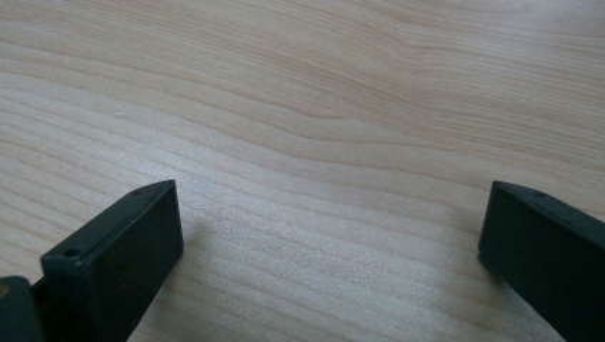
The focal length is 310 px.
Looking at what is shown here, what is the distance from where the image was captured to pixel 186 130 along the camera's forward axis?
0.115 meters

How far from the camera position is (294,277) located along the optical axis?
0.091 meters

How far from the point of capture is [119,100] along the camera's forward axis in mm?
122

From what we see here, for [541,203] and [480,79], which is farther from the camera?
[480,79]

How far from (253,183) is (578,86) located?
13.3 cm

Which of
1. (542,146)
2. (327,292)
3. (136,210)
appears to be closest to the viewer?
(136,210)

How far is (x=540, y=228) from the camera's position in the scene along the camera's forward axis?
0.065 m

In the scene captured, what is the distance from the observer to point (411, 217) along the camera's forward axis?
0.325ft

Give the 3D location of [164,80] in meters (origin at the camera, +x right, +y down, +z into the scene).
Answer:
(-0.056, -0.037, 0.126)

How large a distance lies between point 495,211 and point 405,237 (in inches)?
1.08

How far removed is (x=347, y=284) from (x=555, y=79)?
0.118 metres

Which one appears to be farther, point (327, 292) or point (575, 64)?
point (575, 64)

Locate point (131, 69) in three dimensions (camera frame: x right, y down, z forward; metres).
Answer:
(-0.071, -0.043, 0.130)

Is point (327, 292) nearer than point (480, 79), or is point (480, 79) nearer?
point (327, 292)

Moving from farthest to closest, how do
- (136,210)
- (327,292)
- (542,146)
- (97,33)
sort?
(97,33) > (542,146) > (327,292) > (136,210)

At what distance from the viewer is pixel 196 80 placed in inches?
4.96

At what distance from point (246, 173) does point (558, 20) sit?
0.509 feet

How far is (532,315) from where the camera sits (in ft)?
0.284

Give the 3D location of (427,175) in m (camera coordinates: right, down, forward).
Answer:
(0.043, 0.002, 0.106)

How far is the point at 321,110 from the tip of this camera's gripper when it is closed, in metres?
0.030

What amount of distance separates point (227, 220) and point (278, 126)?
0.039 m

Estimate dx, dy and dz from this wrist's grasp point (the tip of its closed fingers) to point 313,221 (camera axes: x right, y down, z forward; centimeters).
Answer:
(-0.5, 1.0, -1.3)

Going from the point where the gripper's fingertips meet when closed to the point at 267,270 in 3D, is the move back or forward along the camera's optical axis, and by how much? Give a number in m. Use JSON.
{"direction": "back", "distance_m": 0.020}

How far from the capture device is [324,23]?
140 millimetres

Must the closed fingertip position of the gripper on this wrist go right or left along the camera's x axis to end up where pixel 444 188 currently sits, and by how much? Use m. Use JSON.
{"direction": "right", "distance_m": 0.039}

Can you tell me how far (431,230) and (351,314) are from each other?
0.118ft

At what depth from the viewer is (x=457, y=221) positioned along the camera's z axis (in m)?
0.098
